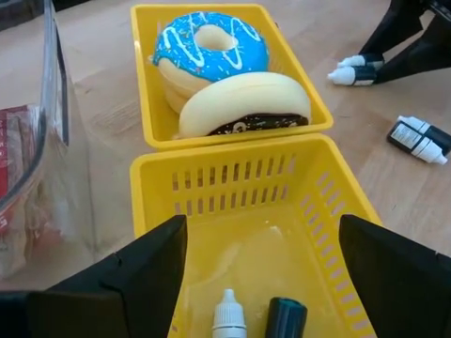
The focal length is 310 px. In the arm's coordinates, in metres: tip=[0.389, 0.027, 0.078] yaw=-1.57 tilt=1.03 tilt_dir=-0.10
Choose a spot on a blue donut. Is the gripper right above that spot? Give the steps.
Blue donut: at (211, 65)
Going straight down, the gripper lands at: (232, 286)
Error right in the picture ~ -0.023 m
Error up in the picture ~ 0.124 m
Picture right, in the arm's axes = (cos(yaw), sin(yaw)) = (cos(-1.57), sin(-1.57)) = (0.001, -1.000)
Picture up, in the arm's axes = (-sin(yaw), cos(yaw)) = (1.000, 0.001)
Move = error right * picture right + error up * picture up = -0.023 * (0.001, -1.000) + 0.124 * (1.000, 0.001) = (0.124, 0.023) m
Target = tip + move = (0.389, 0.027) + (0.124, 0.023) = (0.513, 0.050) m
Distance to move = sqrt(0.124**2 + 0.023**2) = 0.126 m
Lined up (within 0.02 m)? 0.126 >= 0.02, so no
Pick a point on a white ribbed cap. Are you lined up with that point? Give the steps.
White ribbed cap: at (228, 317)
Going straight down, the gripper lands at: (232, 286)
Error right in the picture ~ -0.003 m
Error up in the picture ~ -0.016 m
Picture right, in the arm's axes = (cos(yaw), sin(yaw)) = (cos(-1.57), sin(-1.57)) = (0.001, -1.000)
Picture up, in the arm's axes = (-sin(yaw), cos(yaw)) = (1.000, 0.001)
Move = error right * picture right + error up * picture up = -0.003 * (0.001, -1.000) + (-0.016) * (1.000, 0.001) = (-0.016, 0.003) m
Target = tip + move = (0.389, 0.027) + (-0.016, 0.003) = (0.373, 0.030) m
Distance to move = sqrt((-0.016)**2 + 0.003**2) = 0.016 m
Lined up (within 0.02 m)? 0.016 < 0.02, so yes
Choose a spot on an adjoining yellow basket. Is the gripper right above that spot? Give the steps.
Adjoining yellow basket: at (151, 15)
Going straight down, the gripper lands at: (232, 286)
Error right in the picture ~ -0.074 m
Error up in the picture ~ 0.195 m
Picture right, in the arm's axes = (cos(yaw), sin(yaw)) = (cos(-1.57), sin(-1.57)) = (0.001, -1.000)
Picture up, in the arm's axes = (-sin(yaw), cos(yaw)) = (1.000, 0.001)
Move = error right * picture right + error up * picture up = -0.074 * (0.001, -1.000) + 0.195 * (1.000, 0.001) = (0.195, 0.074) m
Target = tip + move = (0.389, 0.027) + (0.195, 0.074) = (0.584, 0.101) m
Distance to move = sqrt(0.195**2 + 0.074**2) = 0.209 m
Lined up (within 0.02 m)? 0.209 >= 0.02, so no
